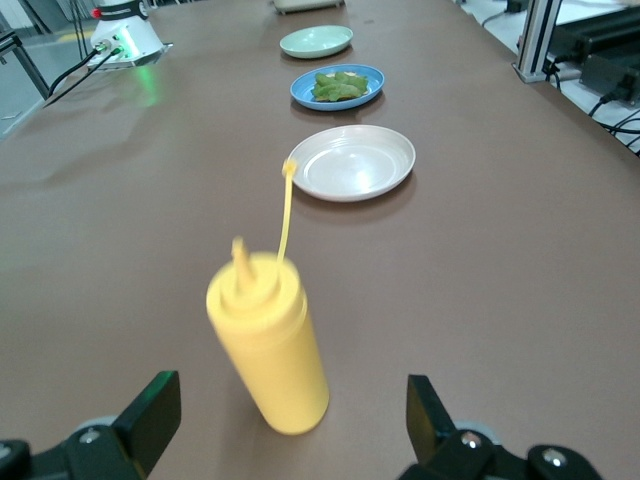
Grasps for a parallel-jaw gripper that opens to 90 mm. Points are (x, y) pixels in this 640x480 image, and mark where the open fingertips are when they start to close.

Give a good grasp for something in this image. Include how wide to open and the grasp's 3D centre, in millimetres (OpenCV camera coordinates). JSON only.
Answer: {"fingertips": [[248, 247], [300, 265]], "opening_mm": 40, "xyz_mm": [-31, 9, 244]}

